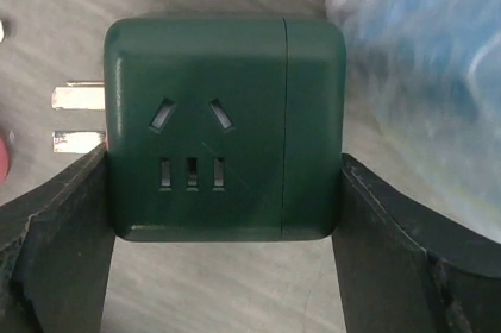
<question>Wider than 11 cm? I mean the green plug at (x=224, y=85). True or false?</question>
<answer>false</answer>
